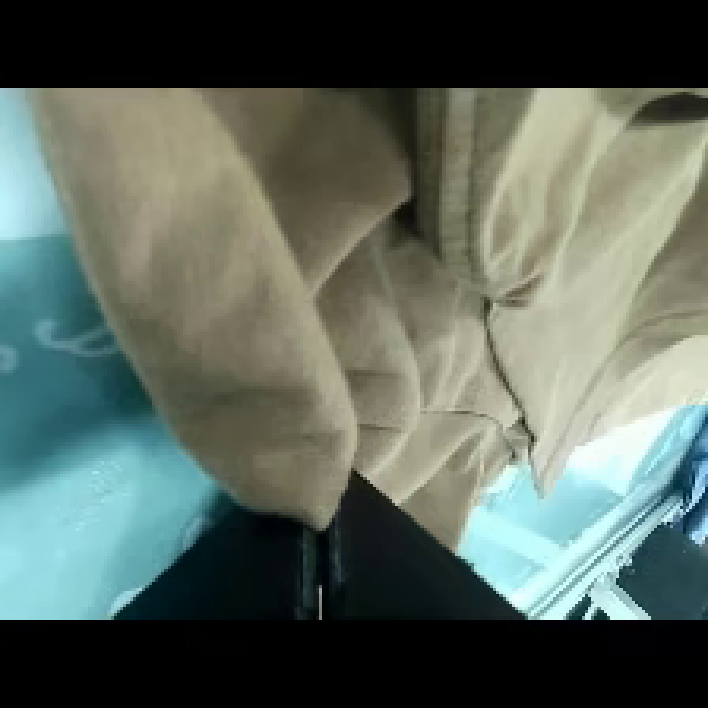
The range from the camera to point column 20, row 323 is 12 centimetres.
For point column 687, row 538 versus point column 71, row 273, the deeper object is point column 687, row 538.
As for point column 184, row 497 and point column 478, row 551, the farther away is point column 478, row 551.
Relative to the camera, point column 33, row 137 sits at a depth of 11 centimetres.
